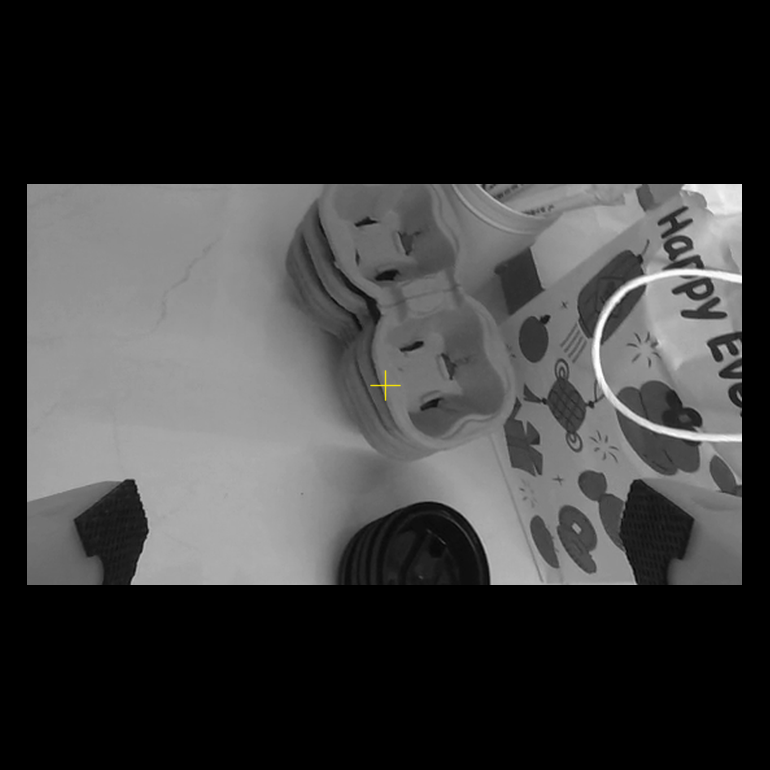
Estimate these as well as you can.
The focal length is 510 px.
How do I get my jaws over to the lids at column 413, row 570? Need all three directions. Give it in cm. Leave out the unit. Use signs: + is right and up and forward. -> [2.5, -23.4, 16.8]
